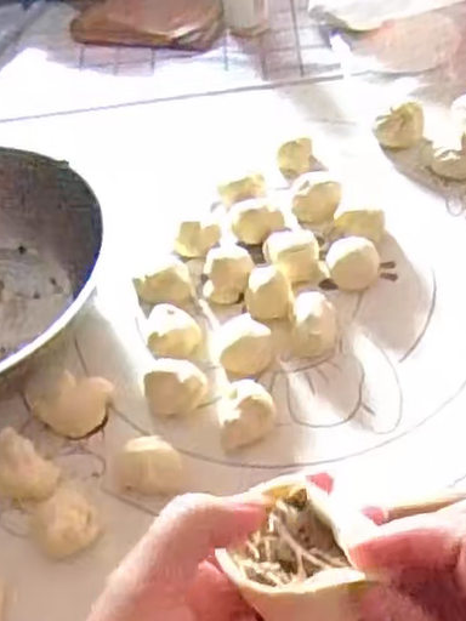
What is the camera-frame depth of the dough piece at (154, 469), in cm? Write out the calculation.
Opposite edges: (115, 469), (184, 469)
Actual span across the view ~ 4.8 cm
Apparent span = 184 - 115 = 69 px
Focal length ~ 800 px
Distance from the camera = focal length * actual span / apparent span = 800 * 4.8 / 69 = 55.7 cm
